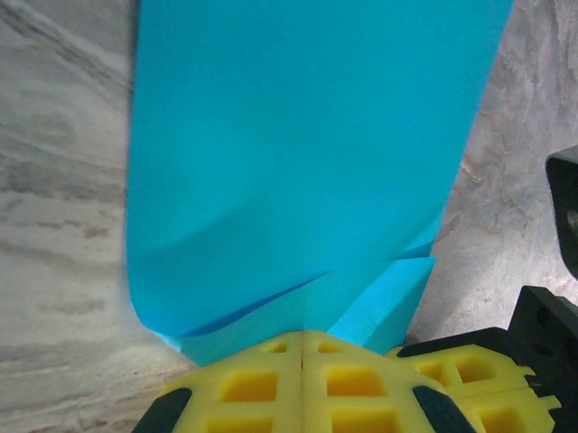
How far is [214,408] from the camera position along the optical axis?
0.191 ft

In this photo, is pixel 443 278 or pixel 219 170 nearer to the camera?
pixel 219 170

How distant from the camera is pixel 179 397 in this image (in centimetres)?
6.1

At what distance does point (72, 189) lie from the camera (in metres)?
0.049

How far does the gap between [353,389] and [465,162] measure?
93mm

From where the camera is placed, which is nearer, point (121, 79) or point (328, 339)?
point (121, 79)

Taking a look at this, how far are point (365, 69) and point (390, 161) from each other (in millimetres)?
26

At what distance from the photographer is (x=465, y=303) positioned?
0.173 metres

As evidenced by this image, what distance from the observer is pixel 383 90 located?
8.6 centimetres

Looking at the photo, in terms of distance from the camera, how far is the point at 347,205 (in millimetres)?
89

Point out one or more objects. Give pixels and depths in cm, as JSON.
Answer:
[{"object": "part-folded paper", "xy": [298, 135], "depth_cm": 7.3}]

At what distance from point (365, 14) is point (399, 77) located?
1.9cm

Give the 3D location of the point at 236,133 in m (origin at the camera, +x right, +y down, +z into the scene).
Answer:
(-0.010, -0.015, 0.063)

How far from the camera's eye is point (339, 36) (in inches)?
2.83

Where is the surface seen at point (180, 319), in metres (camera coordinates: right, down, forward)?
(-0.021, 0.019, 0.066)

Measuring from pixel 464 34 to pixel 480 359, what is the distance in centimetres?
10.0

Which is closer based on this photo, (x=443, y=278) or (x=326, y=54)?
(x=326, y=54)

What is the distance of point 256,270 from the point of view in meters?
0.076
